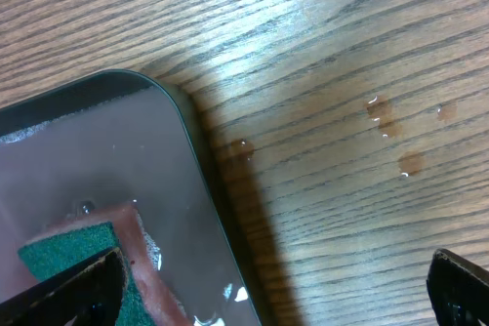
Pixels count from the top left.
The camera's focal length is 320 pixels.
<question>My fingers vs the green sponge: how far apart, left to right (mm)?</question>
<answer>115 millimeters to the left.</answer>
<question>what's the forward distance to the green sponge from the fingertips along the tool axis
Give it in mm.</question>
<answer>About 54 millimeters.</answer>
